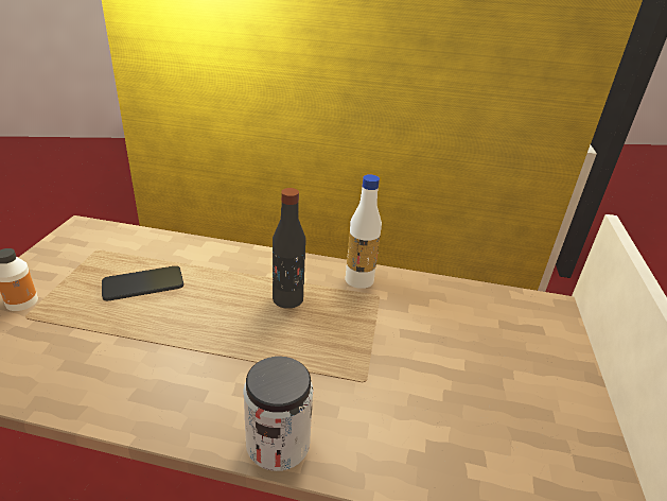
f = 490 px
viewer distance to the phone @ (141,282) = 37.7 inches.
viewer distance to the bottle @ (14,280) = 33.5 inches.
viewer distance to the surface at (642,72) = 79.3 inches.
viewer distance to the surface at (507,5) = 40.2 inches.
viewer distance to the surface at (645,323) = 29.1 inches.
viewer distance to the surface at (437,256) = 53.7 inches.
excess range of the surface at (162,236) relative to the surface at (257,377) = 19.7 inches.
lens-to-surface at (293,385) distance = 24.2 inches.
